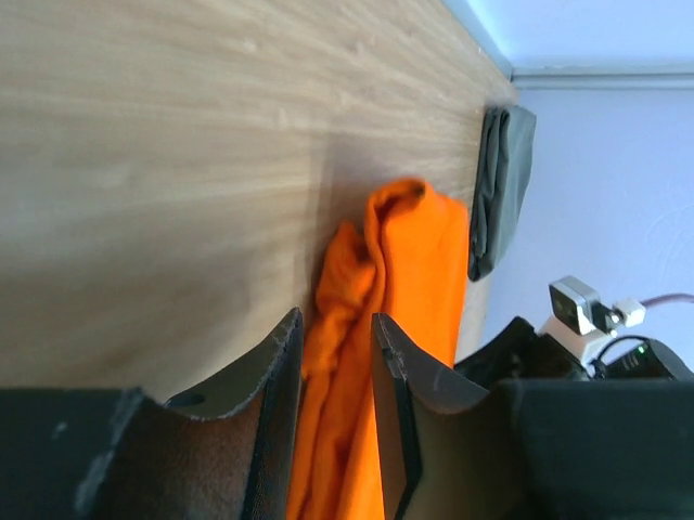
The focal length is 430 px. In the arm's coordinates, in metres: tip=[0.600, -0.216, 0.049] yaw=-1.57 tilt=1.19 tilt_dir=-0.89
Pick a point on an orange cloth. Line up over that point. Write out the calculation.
Orange cloth: at (403, 270)
Going straight down, the gripper lands at: (272, 301)
Error right in the image ≈ 0.062 m
Error up in the image ≈ 0.001 m
Image right, in the arm's axes = (cos(yaw), sin(yaw)) = (cos(-1.57), sin(-1.57)) = (0.001, -1.000)
Image up, in the arm's axes = (-sin(yaw), cos(yaw)) = (1.000, 0.001)
Move = error right × image right + error up × image up = 0.062 × (0.001, -1.000) + 0.001 × (1.000, 0.001) = (0.001, -0.062) m
Goal = tip + move = (0.600, -0.216) + (0.001, -0.062) = (0.601, -0.278) m
Length of the move = √(0.001² + (-0.062)²) = 0.062 m
Lined up before the move (within 0.02 m)? 0.062 ≥ 0.02, so no
